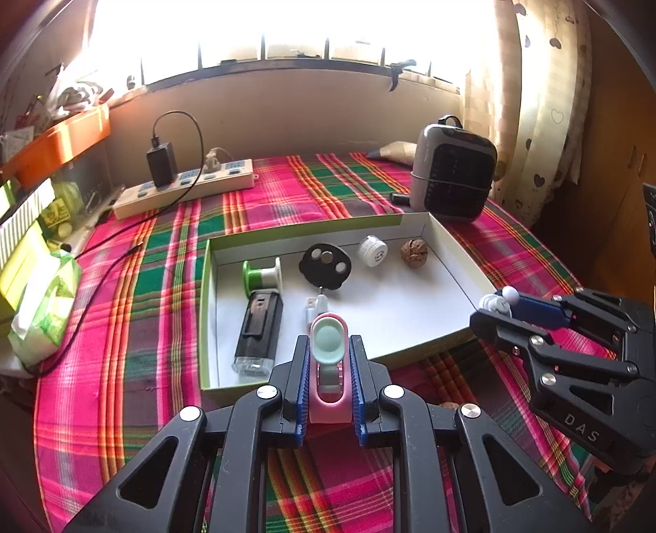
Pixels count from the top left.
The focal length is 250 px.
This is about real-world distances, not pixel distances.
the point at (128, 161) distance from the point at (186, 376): 539 mm
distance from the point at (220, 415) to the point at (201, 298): 116 mm
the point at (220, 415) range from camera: 69 mm
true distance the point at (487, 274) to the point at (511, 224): 194 mm
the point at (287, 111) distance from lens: 464 mm
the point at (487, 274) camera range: 256 mm
